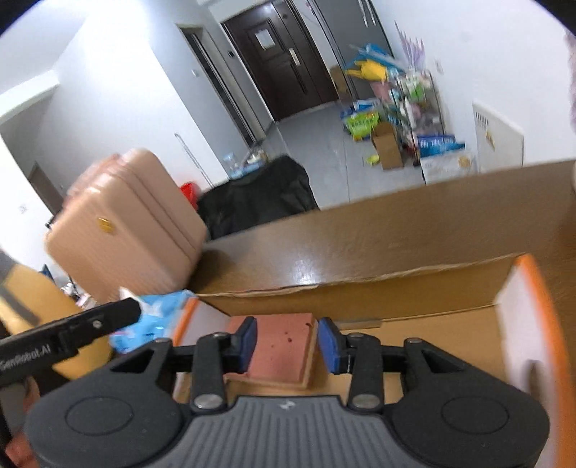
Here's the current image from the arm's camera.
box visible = Yes.
